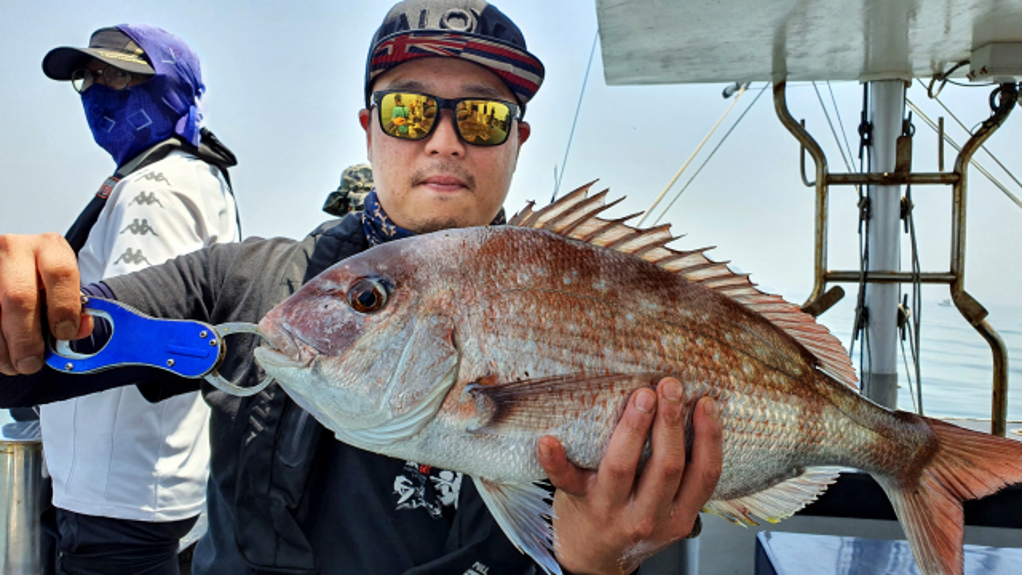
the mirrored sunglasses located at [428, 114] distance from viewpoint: 82.6 centimeters
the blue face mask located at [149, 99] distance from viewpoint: 118.4 centimeters
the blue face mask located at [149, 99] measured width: 20.5 centimeters
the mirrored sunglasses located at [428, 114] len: 15.5 centimeters
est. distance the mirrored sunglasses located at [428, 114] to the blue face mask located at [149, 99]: 58.2 centimeters
